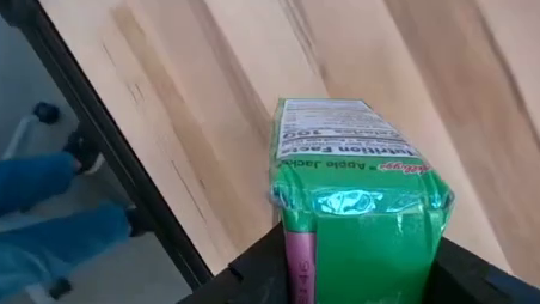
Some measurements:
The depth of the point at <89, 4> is 25.3 cm.
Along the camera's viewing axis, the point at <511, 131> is 20.5 cm out.
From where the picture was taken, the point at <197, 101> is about 25.0 cm away.
